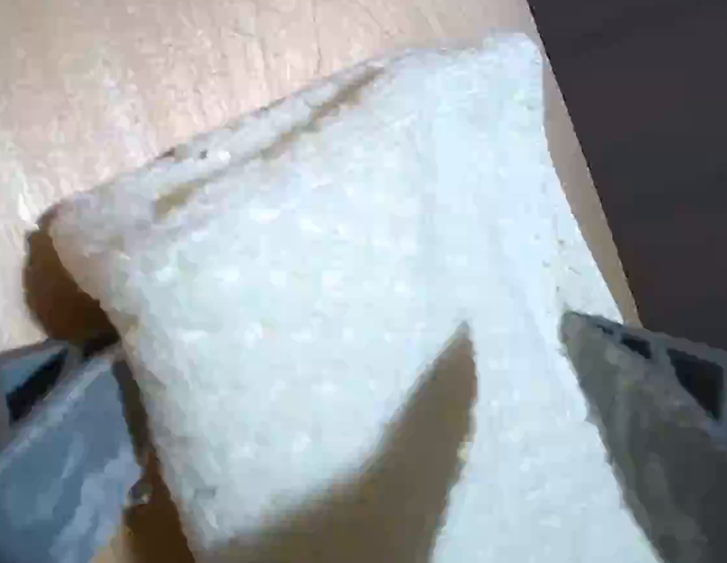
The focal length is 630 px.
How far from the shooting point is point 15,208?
102 mm

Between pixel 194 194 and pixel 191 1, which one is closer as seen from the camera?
pixel 194 194

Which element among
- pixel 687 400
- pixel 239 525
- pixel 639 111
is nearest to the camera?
pixel 687 400

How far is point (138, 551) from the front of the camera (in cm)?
11.4

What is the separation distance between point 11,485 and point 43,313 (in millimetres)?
37

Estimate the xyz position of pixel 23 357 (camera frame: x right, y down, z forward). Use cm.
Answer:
(-4.7, 1.1, 8.7)

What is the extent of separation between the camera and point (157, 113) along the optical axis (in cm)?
12.7

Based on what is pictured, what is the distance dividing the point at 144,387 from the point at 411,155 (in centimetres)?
7.7

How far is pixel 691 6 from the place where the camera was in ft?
2.41

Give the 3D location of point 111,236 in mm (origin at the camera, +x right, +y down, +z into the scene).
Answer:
(-40, -6, 99)

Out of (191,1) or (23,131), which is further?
(191,1)

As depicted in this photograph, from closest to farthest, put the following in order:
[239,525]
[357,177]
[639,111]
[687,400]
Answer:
[687,400] → [239,525] → [357,177] → [639,111]

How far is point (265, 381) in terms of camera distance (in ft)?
0.36

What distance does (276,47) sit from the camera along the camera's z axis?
159 mm

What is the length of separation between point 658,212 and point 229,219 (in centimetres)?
89.4

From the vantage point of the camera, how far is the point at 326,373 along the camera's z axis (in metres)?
0.12

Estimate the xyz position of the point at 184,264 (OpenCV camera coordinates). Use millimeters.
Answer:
(-28, -2, 100)

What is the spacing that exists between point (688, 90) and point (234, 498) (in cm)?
86.1

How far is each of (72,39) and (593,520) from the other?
0.19m

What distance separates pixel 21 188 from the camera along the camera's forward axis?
0.339ft

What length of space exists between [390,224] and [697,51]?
2.641 ft

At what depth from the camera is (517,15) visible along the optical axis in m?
0.31

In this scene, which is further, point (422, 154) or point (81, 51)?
point (422, 154)
